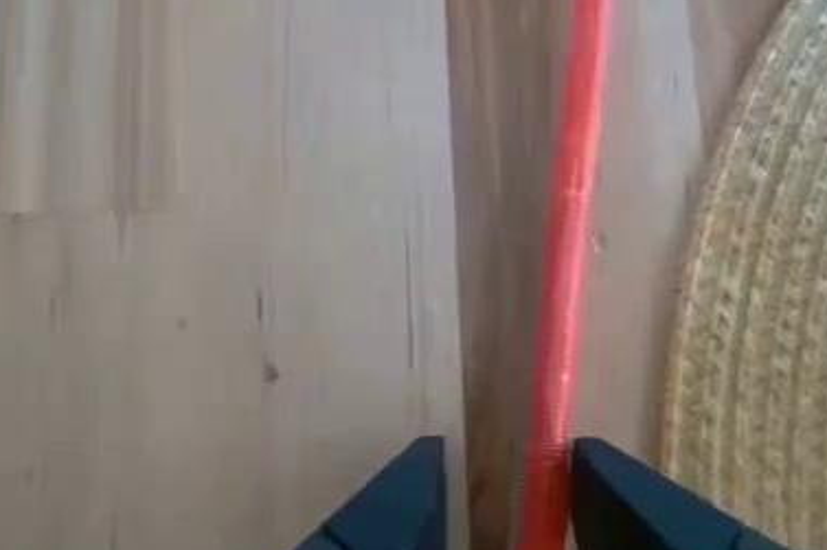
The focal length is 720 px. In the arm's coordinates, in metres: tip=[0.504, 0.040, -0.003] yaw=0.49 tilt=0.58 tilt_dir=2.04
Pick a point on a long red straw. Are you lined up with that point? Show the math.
Long red straw: pixel (573, 191)
Going straight down, the gripper lands at: (517, 465)
Offset right in the picture ≈ 0.010 m
Offset up in the picture ≈ 0.044 m
Picture right, in the arm's axes = (cos(yaw), sin(yaw)) = (cos(0.49), sin(0.49)) = (0.882, 0.471)
Picture up, in the arm's axes = (-sin(yaw), cos(yaw)) = (-0.471, 0.882)
Move = offset right · picture right + offset up · picture up = 0.010 · (0.882, 0.471) + 0.044 · (-0.471, 0.882) = (-0.012, 0.044) m
New position = tip + move = (0.504, 0.040) + (-0.012, 0.044) = (0.492, 0.084) m
Length of the move = √((-0.012)² + 0.044²) = 0.046 m
Lined up (within 0.02 m)? 0.046 ≥ 0.02, so no
